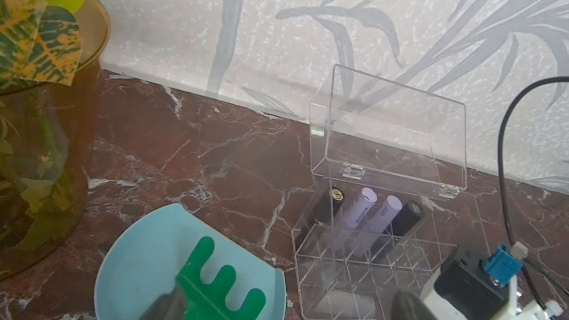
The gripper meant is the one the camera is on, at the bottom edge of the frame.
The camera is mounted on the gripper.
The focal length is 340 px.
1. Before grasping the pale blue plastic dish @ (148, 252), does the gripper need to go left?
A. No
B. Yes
B
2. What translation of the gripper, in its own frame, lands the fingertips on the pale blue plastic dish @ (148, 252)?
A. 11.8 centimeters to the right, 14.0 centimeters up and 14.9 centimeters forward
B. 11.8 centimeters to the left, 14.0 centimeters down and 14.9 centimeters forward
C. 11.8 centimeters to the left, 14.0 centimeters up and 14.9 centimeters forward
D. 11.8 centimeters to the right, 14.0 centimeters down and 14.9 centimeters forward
B
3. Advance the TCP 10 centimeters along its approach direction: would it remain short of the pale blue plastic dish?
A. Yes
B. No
A
